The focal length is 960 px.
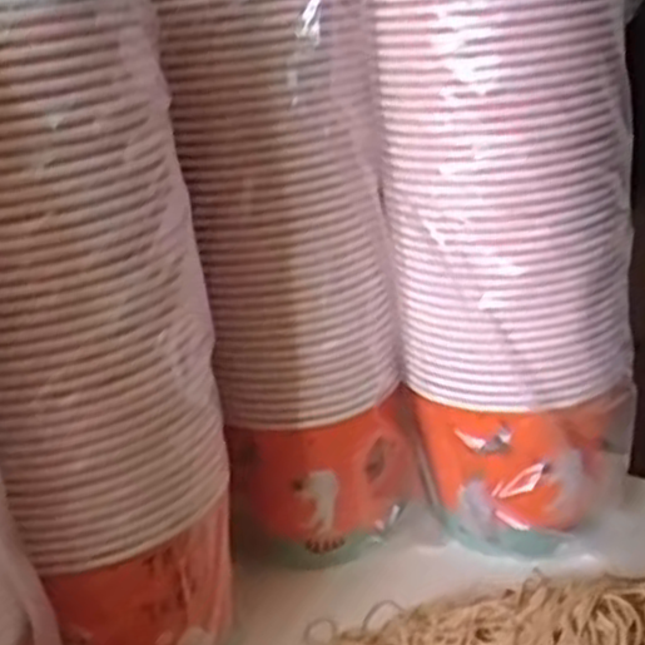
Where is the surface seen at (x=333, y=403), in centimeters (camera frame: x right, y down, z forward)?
(0.8, 5.7, 66.5)

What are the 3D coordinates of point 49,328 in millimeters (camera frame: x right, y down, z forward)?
(-137, 3, 490)

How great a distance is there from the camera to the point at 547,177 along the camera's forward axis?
605 millimetres

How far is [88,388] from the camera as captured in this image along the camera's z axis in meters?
0.507

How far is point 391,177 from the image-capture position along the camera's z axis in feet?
2.085

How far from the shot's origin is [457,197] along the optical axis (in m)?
0.604

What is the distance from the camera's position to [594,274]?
63.8 centimetres

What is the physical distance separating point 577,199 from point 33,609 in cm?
40.7

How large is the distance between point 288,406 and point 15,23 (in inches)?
12.43

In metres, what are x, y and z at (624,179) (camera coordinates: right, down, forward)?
(0.202, -0.095, 0.636)

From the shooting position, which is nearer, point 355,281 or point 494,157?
point 494,157

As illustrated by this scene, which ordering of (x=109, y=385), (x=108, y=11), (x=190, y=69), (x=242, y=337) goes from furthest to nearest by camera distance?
(x=242, y=337)
(x=190, y=69)
(x=109, y=385)
(x=108, y=11)

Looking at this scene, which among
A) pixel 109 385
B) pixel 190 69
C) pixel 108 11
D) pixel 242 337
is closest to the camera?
pixel 108 11

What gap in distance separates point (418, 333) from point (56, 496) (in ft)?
0.902

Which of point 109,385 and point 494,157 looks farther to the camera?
point 494,157

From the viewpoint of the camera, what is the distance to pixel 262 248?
62.7 centimetres

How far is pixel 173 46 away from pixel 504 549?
421mm

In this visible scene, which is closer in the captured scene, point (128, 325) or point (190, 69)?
point (128, 325)

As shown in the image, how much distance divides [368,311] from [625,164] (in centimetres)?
19.7

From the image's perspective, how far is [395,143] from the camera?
624 mm

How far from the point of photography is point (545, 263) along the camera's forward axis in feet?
2.037

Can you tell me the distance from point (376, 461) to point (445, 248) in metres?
0.170

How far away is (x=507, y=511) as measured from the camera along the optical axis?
0.672m
